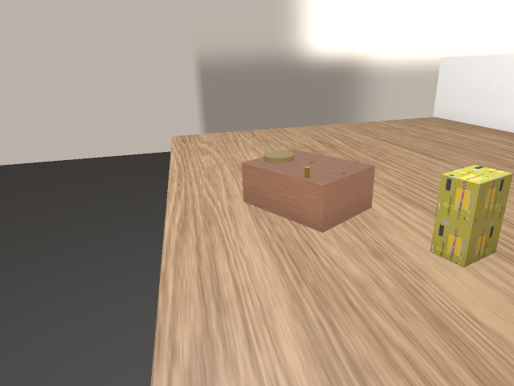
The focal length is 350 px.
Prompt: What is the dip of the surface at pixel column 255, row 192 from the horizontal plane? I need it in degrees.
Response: About 90 deg.

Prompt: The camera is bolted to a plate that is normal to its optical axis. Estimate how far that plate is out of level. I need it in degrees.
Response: About 70 deg.

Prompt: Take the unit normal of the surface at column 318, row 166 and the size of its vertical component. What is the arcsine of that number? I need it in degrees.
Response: About 90 deg.

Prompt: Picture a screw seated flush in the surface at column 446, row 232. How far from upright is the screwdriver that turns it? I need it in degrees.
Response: About 90 deg.

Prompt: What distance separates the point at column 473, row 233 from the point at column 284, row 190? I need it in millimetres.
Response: About 257mm.

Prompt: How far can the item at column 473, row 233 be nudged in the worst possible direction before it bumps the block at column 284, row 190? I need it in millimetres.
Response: About 132mm.

